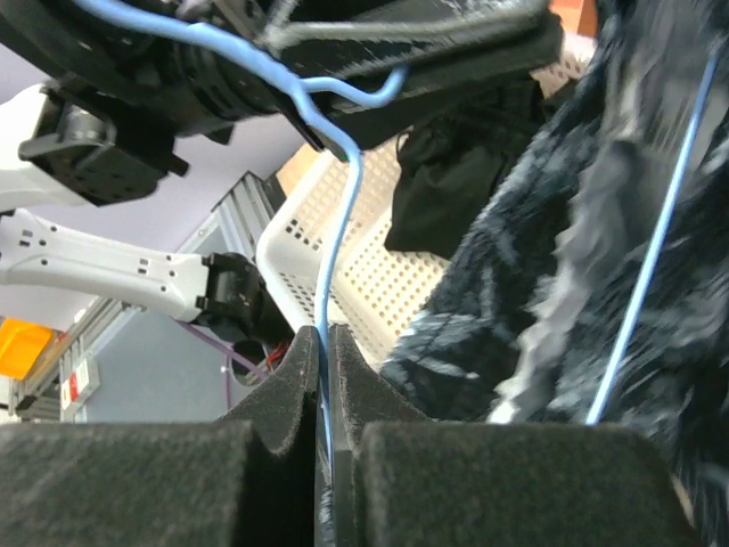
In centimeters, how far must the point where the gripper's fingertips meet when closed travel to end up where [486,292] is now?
8.9

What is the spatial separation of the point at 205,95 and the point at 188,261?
314mm

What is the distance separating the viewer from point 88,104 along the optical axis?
0.787ft

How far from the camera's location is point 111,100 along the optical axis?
24.5 cm

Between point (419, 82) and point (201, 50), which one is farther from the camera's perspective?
point (201, 50)

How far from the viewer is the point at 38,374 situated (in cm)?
110.4

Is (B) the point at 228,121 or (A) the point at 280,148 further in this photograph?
(A) the point at 280,148

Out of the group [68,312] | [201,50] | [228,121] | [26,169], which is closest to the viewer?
[201,50]

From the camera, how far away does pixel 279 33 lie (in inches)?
6.17

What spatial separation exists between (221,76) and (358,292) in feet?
1.300

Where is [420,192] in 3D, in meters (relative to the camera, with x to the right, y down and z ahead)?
(0.054, -0.080, 0.495)

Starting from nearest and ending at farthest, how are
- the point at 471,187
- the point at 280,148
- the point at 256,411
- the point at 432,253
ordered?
the point at 256,411
the point at 471,187
the point at 432,253
the point at 280,148

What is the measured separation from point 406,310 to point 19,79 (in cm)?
53.4

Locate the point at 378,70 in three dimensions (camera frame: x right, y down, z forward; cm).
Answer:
(0.4, -6.4, 15.7)

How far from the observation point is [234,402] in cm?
64.3

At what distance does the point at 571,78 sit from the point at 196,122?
1.097 feet

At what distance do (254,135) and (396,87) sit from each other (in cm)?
65.5

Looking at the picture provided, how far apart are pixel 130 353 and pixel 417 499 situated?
2.989 ft

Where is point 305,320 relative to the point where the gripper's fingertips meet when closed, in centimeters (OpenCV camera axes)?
(-4.7, 3.0, 34.3)

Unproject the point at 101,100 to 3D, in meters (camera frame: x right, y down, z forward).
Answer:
(-0.134, -0.088, 0.243)

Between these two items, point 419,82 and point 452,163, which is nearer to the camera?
point 419,82

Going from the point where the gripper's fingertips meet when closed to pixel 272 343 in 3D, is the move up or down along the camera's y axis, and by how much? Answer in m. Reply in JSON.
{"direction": "down", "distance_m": 0.065}

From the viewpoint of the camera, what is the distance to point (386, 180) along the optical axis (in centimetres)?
59.4

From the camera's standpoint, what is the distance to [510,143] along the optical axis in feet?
1.471

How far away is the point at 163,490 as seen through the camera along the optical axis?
3.1 centimetres

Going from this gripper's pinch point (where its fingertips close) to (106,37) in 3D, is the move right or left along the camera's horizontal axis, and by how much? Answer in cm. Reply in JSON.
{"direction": "left", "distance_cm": 9.7}

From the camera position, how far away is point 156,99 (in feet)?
0.774
